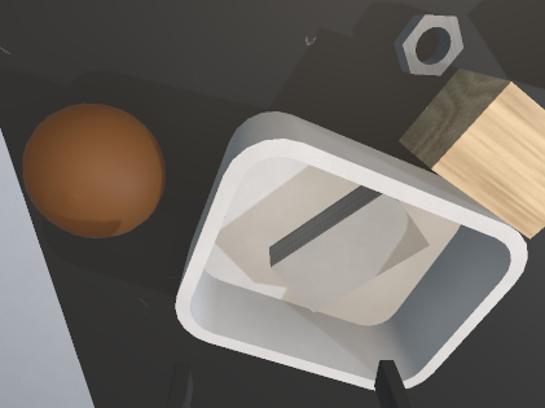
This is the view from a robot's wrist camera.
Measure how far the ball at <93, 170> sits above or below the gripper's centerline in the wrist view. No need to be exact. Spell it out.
up six centimetres

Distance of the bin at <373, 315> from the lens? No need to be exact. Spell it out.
twenty-eight centimetres

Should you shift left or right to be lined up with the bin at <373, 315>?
right

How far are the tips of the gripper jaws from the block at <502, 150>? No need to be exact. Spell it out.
fourteen centimetres

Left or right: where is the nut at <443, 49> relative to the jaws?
right

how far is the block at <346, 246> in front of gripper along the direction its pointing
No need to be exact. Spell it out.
nine centimetres

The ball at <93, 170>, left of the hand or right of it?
left

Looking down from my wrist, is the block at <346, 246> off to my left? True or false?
false

